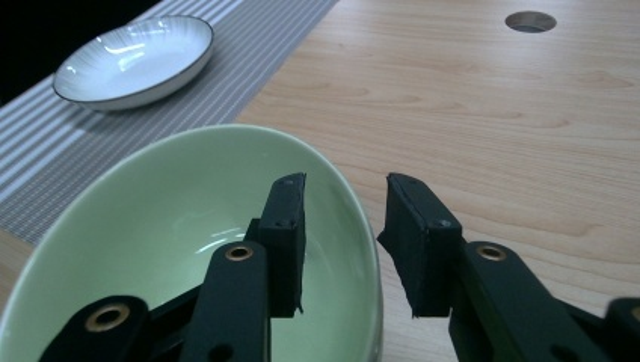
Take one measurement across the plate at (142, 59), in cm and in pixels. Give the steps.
Actual size ~ 17.2 cm
Edges: (56, 91), (212, 39)
Size in pixels = sqrt((212 - 56)**2 + (91 - 39)**2) = 164 px
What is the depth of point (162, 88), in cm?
32.4
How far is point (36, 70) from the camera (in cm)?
65.3
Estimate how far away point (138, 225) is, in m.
0.143
